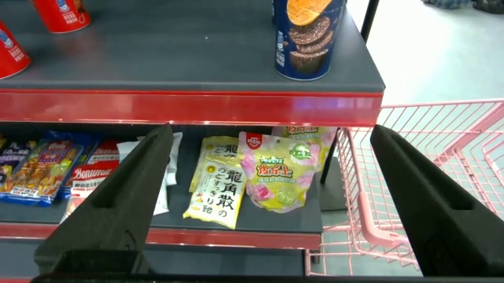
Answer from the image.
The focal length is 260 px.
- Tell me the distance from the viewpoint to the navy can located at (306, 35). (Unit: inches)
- about 10.1 inches
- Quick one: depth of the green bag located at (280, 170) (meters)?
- about 0.548 meters
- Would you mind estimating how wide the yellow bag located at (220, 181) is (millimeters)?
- about 120 millimeters
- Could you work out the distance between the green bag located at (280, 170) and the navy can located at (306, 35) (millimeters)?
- about 336 millimeters
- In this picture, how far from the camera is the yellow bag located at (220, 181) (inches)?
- about 26.0 inches
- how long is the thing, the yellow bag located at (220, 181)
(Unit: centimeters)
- about 17.2 centimeters
